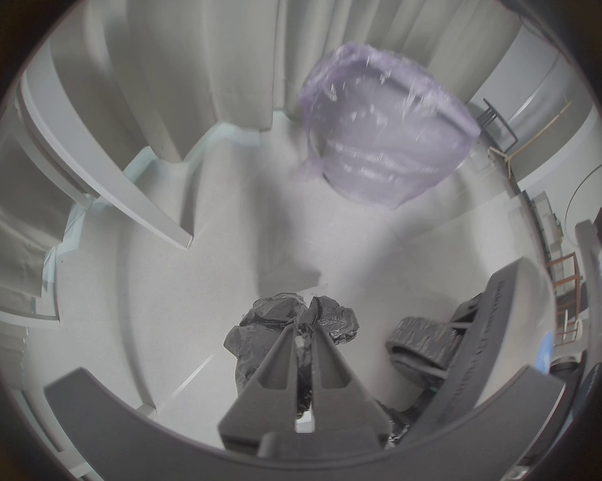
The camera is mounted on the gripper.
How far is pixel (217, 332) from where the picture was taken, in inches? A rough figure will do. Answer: 9
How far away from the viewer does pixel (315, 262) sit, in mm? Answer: 279
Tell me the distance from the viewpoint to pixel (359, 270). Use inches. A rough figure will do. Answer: 11
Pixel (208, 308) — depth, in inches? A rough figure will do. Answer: 9
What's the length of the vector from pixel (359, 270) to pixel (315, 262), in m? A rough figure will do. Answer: 0.09
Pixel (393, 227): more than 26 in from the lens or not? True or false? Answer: false
